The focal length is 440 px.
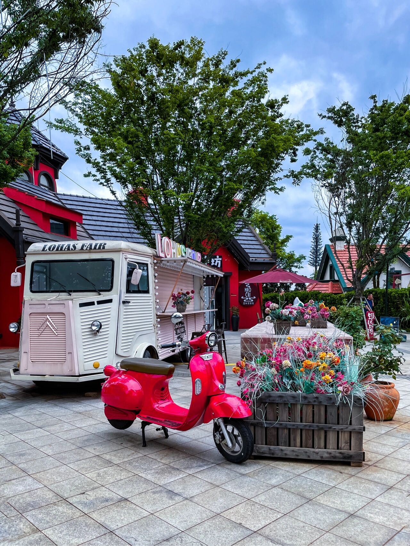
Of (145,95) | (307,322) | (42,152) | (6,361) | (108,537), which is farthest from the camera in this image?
(42,152)

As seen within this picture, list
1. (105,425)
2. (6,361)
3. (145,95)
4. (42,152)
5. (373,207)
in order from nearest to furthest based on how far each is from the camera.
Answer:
(105,425) → (6,361) → (145,95) → (373,207) → (42,152)

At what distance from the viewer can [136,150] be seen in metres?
13.3

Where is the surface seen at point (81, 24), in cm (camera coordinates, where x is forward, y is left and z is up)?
(757, 213, 430)

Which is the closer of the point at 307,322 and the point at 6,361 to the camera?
the point at 307,322

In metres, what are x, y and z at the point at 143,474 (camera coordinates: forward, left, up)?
(4.23, 0.60, -1.94)

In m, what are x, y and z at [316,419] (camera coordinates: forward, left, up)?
(4.39, -1.12, -1.47)

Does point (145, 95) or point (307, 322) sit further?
point (145, 95)

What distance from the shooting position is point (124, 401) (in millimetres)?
5105

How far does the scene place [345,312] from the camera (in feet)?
30.1

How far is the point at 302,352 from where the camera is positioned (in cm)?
504

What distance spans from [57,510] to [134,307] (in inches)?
191

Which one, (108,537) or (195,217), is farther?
(195,217)

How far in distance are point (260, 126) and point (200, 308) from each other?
20.2ft

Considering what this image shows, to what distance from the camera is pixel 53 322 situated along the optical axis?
23.9ft

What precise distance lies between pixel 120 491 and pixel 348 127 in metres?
16.8

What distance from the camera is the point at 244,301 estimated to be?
2219cm

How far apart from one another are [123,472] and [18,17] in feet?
23.3

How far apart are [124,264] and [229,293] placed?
46.6 ft

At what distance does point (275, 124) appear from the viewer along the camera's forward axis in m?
14.0

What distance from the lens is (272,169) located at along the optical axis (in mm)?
14828

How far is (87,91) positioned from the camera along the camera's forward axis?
13.6m

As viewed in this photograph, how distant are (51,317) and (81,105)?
30.8ft
